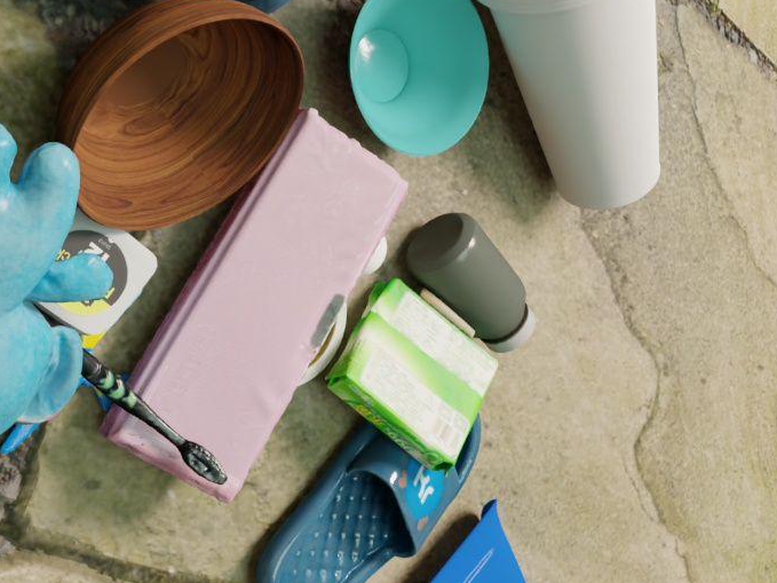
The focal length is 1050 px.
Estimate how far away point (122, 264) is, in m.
0.586
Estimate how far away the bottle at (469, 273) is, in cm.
76.6
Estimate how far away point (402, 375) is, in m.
0.708
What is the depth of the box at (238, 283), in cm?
64.4
